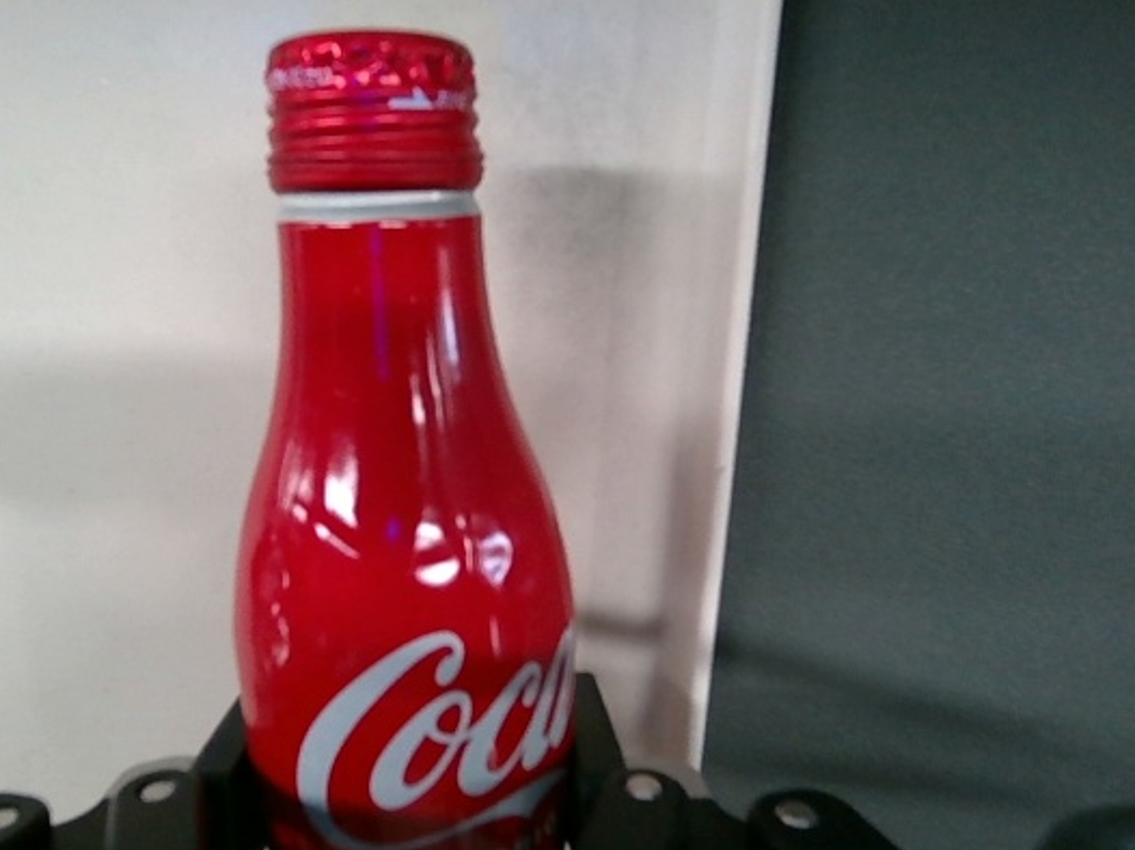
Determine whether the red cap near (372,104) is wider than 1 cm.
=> Yep.
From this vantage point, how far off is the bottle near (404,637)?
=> Looking through the camera, the bottle near (404,637) is about 9.9 cm away.
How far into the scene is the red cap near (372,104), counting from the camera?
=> Looking through the camera, the red cap near (372,104) is about 9.2 cm away.
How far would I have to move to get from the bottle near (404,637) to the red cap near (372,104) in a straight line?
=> As the crow flies, the bottle near (404,637) to the red cap near (372,104) is 6.1 cm.
